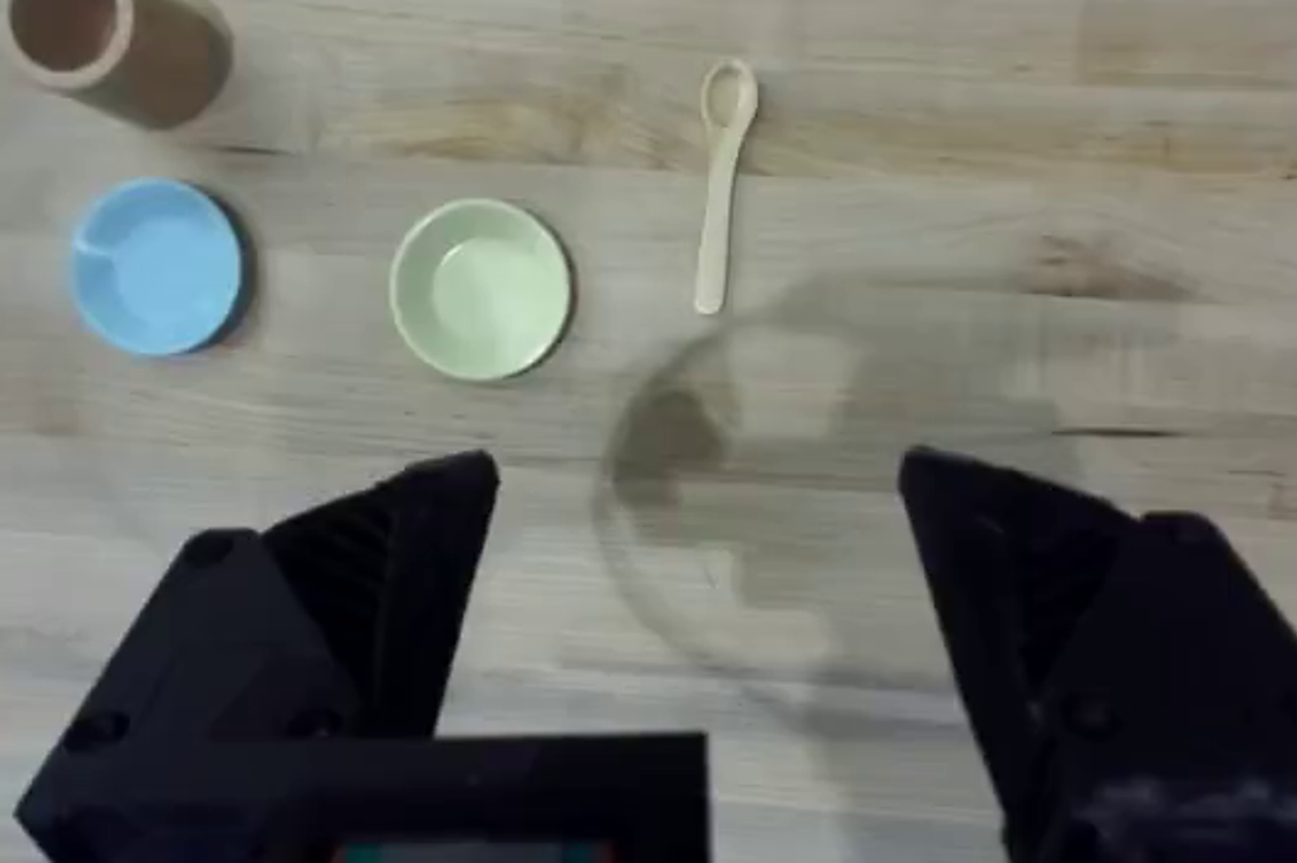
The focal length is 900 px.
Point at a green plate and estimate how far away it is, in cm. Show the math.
Location: (479, 285)
Edge pixels: (388, 290), (572, 290)
Apparent size = 572 - 388 = 184 px
Real size ~ 8.1 cm
Distance from the camera = focal length * real size / apparent size = 900 * 8.1 / 184 = 39.6 cm
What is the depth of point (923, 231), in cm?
39.0
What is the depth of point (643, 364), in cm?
39.9
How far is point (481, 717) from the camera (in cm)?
41.1
